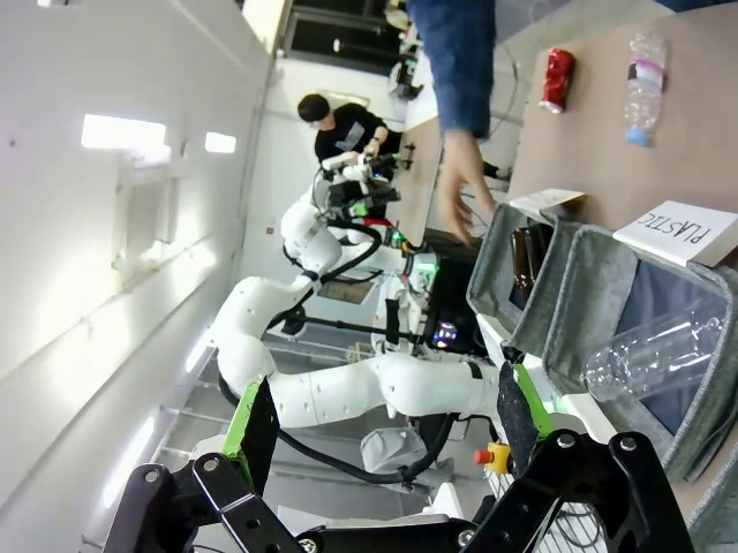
Operator: I'd like to know the distance between pixel (72, 480) and pixel (168, 205). Answer in feet. Return JSON.
Robot: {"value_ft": 7.1}
Operator: What's the camera's distance to pixel (191, 237) in feet? Return JSON.
Robot: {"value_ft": 12.0}
Operator: What depth would a depth sensor at the camera report for pixel (168, 205) in feet? Return JSON.
Robot: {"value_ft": 10.0}
Operator: Tell me how far into the scene pixel (164, 459) sits, measured from the camera. Answer in feet. Return JSON.
Robot: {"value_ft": 9.6}
Operator: How far back from the lens is pixel (130, 414) in feet? Return JSON.
Robot: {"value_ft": 9.0}
